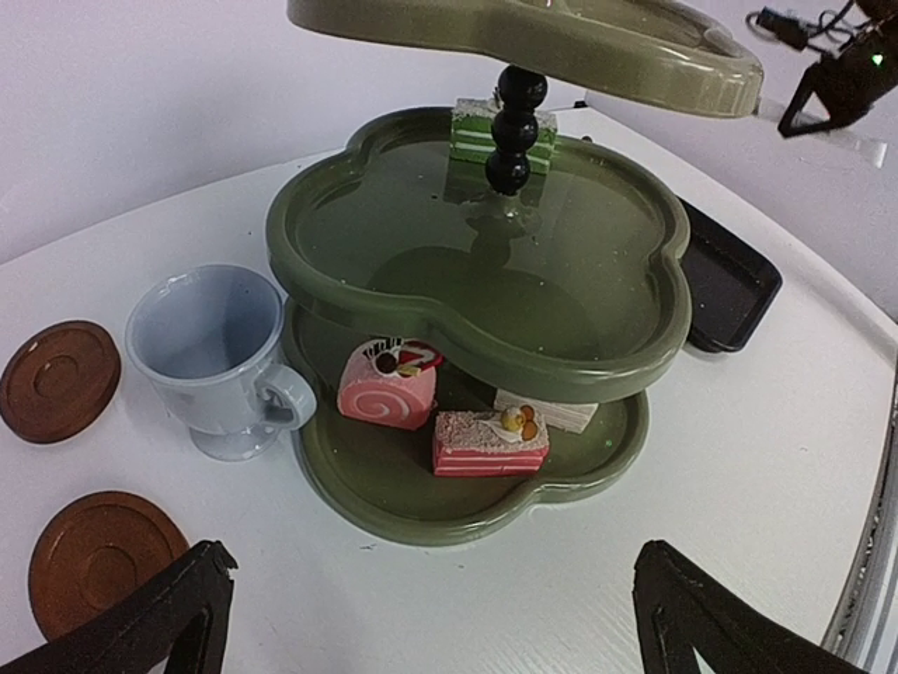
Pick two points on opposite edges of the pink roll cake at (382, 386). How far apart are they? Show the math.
Physical size: about 5.6 cm
Edges: (343, 375), (432, 400)
Size in the image = sqrt((432 - 343)^2 + (400 - 375)^2) = 92 px
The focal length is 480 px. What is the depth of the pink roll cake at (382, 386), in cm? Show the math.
Depth = focal length * physical size / size in the image = 480 * 5.6 / 92 = 29.2 cm
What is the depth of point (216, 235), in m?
0.422
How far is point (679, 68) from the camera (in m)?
0.102
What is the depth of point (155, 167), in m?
0.443
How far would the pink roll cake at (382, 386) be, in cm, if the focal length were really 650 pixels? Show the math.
Depth = focal length * physical size / size in the image = 650 * 5.6 / 92 = 39.6 cm
